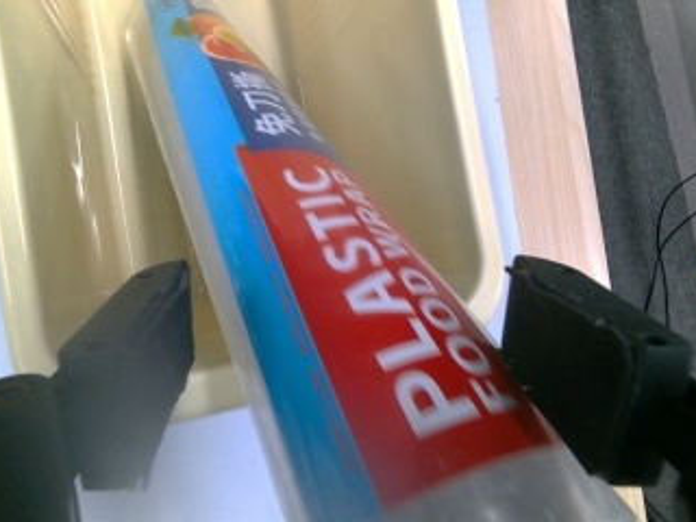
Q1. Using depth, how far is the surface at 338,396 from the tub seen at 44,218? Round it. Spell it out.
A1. twelve centimetres

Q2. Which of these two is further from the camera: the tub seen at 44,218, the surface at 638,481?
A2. the tub seen at 44,218

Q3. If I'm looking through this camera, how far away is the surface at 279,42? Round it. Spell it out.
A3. thirty centimetres

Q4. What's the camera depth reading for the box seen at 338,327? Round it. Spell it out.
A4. nine centimetres

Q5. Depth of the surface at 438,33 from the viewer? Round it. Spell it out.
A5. eighteen centimetres

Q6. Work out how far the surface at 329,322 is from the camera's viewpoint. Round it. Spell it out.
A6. nine centimetres

